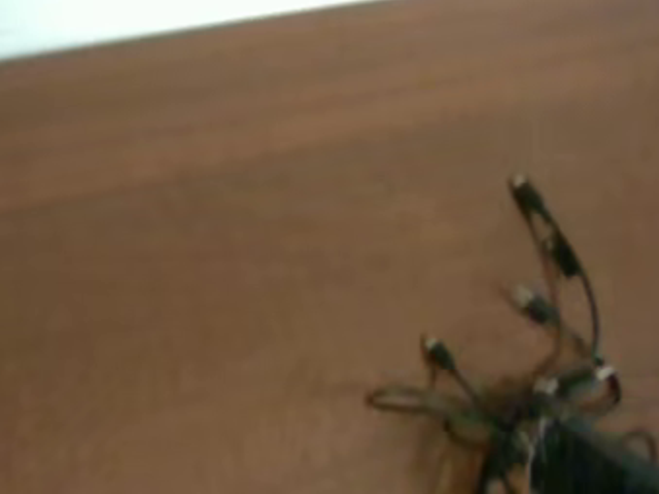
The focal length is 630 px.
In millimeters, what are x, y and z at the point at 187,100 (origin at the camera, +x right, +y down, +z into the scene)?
(-118, -121, 508)

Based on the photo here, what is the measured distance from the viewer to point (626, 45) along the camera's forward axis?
60.9 cm

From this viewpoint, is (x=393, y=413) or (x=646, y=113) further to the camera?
(x=646, y=113)

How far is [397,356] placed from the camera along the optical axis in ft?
1.398

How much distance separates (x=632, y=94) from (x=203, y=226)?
39.3cm

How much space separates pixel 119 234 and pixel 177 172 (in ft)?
0.223

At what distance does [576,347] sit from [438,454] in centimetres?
12.5

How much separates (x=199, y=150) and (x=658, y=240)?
35.3 cm

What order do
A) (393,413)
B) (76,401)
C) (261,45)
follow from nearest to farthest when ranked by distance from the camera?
1. (76,401)
2. (393,413)
3. (261,45)

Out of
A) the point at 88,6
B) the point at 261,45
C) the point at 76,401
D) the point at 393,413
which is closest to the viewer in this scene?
the point at 76,401

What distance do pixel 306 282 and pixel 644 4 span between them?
0.459m

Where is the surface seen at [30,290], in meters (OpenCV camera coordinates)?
(-0.203, 0.030, 0.408)

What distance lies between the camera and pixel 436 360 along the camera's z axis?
0.428m

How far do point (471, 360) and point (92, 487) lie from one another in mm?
250

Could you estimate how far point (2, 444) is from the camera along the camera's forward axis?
1.183ft

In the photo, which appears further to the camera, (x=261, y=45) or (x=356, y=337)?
(x=261, y=45)

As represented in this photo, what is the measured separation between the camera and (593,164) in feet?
1.745

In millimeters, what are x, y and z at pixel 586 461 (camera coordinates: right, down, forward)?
(35, 30, 93)

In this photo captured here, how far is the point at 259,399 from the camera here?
398 mm

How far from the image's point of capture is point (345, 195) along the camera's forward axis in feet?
1.586

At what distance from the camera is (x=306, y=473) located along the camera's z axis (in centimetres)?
38.1

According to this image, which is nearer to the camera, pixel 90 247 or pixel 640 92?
pixel 90 247

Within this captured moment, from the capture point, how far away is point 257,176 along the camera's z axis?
48.0 cm
